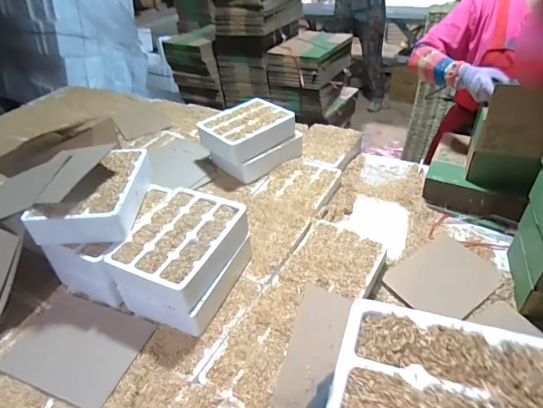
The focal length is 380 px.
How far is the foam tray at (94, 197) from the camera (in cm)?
81.1
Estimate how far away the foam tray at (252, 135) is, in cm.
114.1
